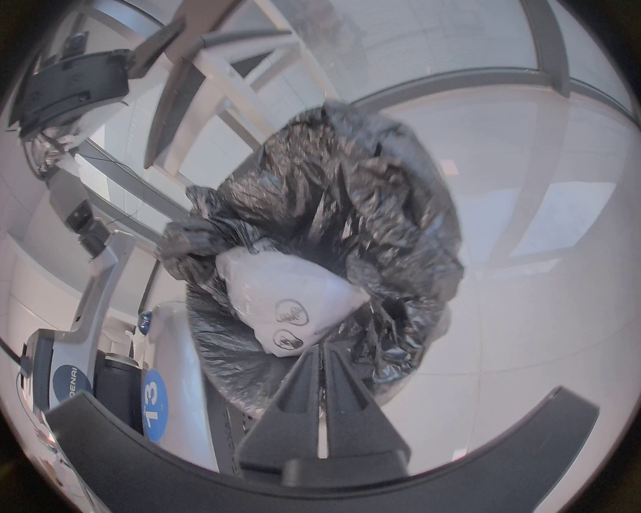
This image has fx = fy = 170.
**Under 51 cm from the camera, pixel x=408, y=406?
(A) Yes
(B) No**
(A)

